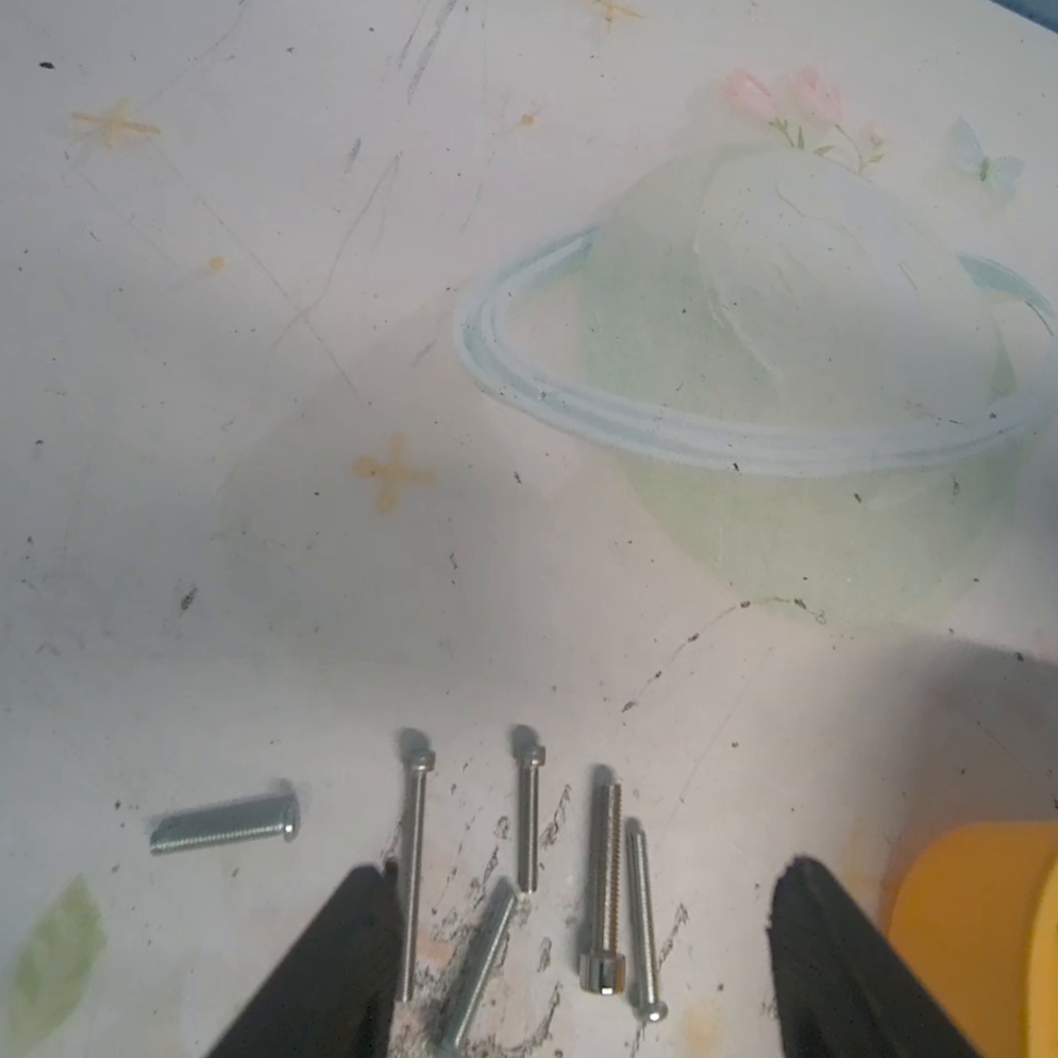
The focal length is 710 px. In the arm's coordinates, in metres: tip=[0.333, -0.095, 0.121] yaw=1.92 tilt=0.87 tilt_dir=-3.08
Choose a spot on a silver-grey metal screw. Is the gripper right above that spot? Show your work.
Silver-grey metal screw: pixel (419, 759)
Where the gripper would land: (454, 807)
Error right in the image ~ -0.011 m
Error up in the image ~ 0.011 m
Image right, in the arm's axes = (cos(yaw), sin(yaw)) = (cos(1.92), sin(1.92)) = (-0.342, 0.940)
Image up, in the arm's axes = (-sin(yaw), cos(yaw)) = (-0.940, -0.342)
Move = error right * image right + error up * image up = -0.011 * (-0.342, 0.940) + 0.011 * (-0.940, -0.342) = (-0.007, -0.014) m
Target = tip + move = (0.333, -0.095) + (-0.007, -0.014) = (0.326, -0.109) m
Distance to move = sqrt((-0.007)**2 + (-0.014)**2) = 0.016 m
Lined up (within 0.02 m)? 0.016 < 0.02, so yes
